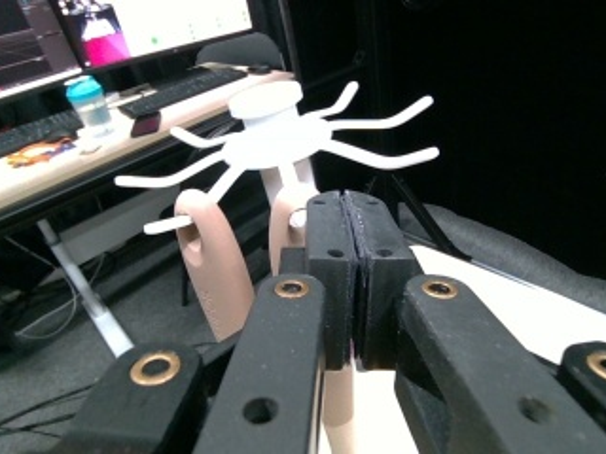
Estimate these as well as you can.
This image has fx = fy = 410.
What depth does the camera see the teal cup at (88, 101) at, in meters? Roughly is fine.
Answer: 1.16m.
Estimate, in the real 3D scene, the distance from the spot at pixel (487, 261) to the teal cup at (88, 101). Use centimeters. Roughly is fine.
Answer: Somewhere around 136cm.
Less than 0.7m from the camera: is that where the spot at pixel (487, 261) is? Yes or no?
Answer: no
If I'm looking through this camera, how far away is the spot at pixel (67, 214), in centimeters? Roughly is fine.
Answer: That's 164cm.
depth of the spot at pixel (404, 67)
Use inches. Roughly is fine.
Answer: It's 56in away.
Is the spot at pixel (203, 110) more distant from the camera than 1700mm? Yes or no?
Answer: no
